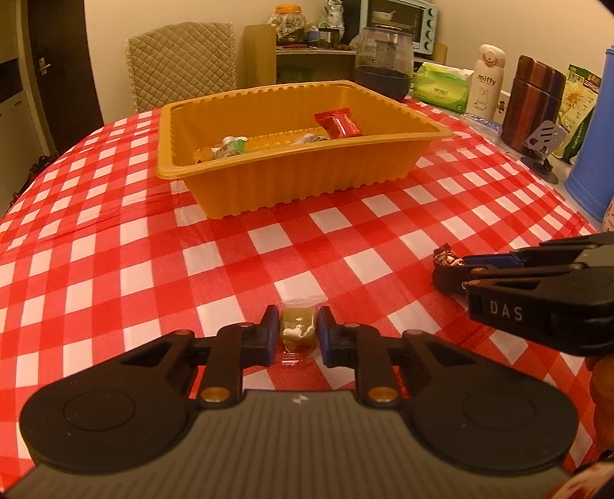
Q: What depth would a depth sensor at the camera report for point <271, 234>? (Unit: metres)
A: Roughly 0.227 meters
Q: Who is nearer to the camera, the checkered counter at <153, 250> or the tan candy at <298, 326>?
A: The tan candy
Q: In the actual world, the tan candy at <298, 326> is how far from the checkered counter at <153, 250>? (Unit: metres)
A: Roughly 0.143 meters
